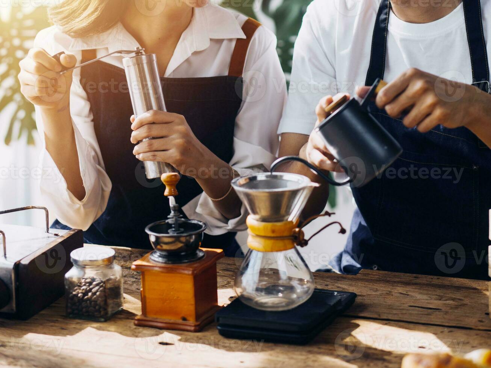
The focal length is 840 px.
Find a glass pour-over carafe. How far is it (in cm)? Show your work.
Pixel: (274, 242)
Edge pixels: (274, 174), (274, 309)
Span in pixels = 309 − 174 = 135 px
Physical span ≈ 18.6 cm
Distance = focal length × physical span / span in pixels = 840 × 18.6 / 135 = 115.7 cm
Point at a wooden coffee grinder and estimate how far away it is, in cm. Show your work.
Pixel: (177, 271)
Edge pixels: (174, 172), (180, 329)
Span in pixels = √((180 − 174)² + (329 − 172)²) = 157 px
Physical span ≈ 22.0 cm
Distance = focal length × physical span / span in pixels = 840 × 22.0 / 157 = 117.7 cm
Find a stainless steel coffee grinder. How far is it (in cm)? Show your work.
Pixel: (140, 93)
Edge pixels: (124, 50), (169, 171)
Span in pixels = √((169 − 124)² + (171 − 50)²) = 129 px
Physical span ≈ 20.5 cm
Distance = focal length × physical span / span in pixels = 840 × 20.5 / 129 = 133.5 cm
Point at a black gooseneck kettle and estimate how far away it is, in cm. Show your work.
Pixel: (354, 140)
Edge pixels: (326, 180), (386, 83)
Span in pixels = √((386 − 326)² + (180 − 83)²) = 114 px
Physical span ≈ 15.3 cm
Distance = focal length × physical span / span in pixels = 840 × 15.3 / 114 = 112.7 cm
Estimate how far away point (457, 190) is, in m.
1.484
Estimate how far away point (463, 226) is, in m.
1.496
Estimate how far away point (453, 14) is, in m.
1.498
